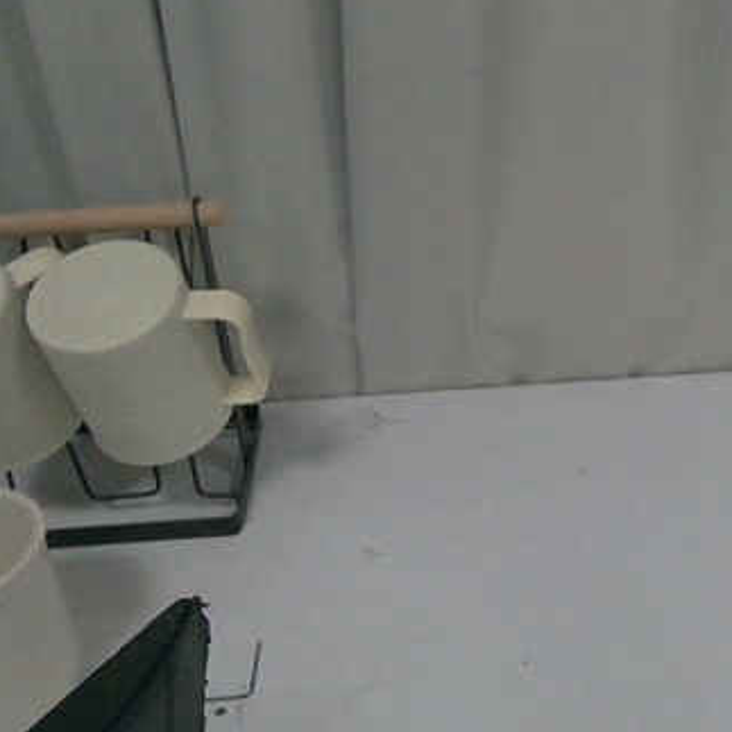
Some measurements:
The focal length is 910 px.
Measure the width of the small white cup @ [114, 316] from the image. 9.4 cm
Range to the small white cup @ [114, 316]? 43.0 cm
